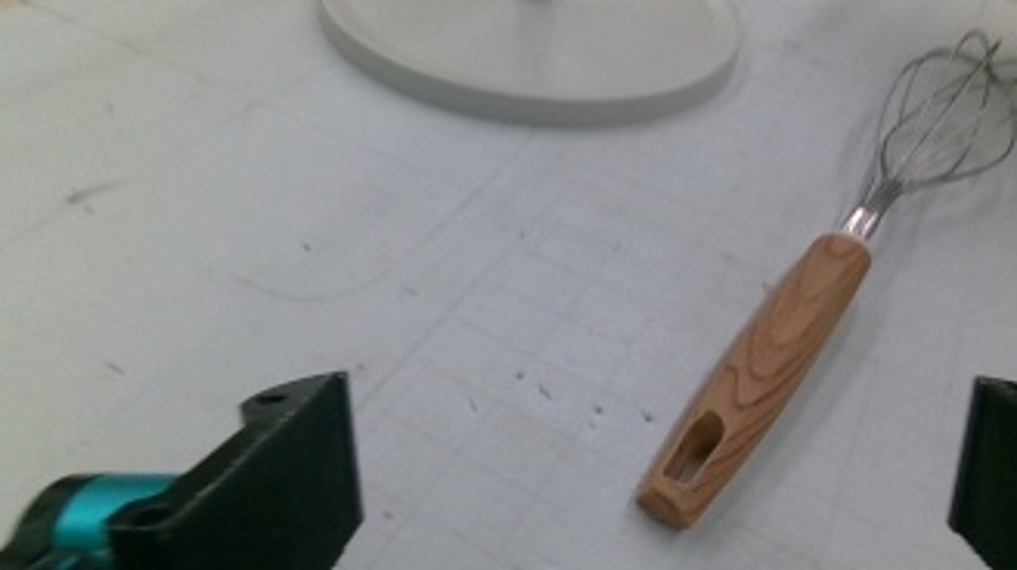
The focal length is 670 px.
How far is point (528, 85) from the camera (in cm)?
28.0
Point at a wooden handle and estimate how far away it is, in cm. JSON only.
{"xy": [736, 404], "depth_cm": 17.9}
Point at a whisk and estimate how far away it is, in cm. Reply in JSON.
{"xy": [959, 91], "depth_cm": 36.2}
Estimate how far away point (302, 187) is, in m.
0.239
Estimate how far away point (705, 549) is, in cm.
16.9
